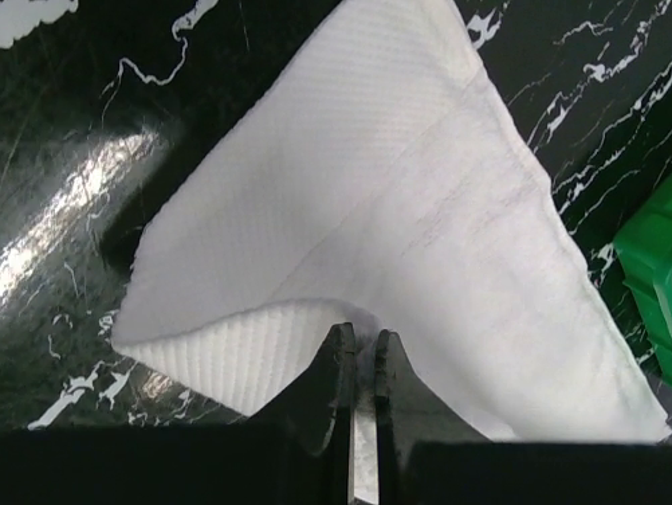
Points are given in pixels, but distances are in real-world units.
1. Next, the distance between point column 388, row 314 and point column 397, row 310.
7mm.
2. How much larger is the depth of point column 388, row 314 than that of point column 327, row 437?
249mm.
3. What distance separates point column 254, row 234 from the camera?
255mm.
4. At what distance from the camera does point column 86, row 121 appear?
201mm.
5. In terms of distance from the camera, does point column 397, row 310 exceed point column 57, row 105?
Yes.
